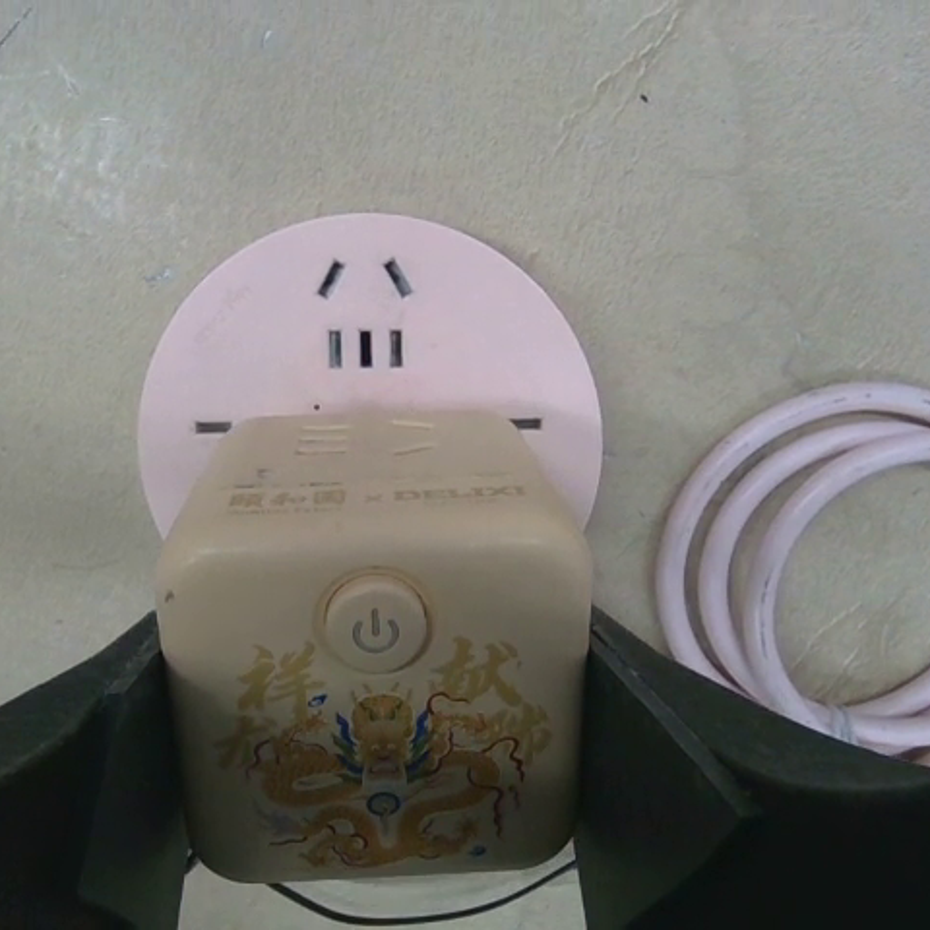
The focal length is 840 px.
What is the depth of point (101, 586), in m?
0.22
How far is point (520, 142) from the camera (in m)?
0.19
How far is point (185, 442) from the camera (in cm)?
18.1
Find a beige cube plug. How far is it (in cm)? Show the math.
Location: (374, 566)
Edge pixels: (165, 653), (587, 636)
Apparent size = √((587 - 165)² + (653 - 636)²) = 422 px
Physical size ≈ 5.5 cm
Distance from the camera = focal length × physical size / apparent size = 840 × 5.5 / 422 = 10.9 cm
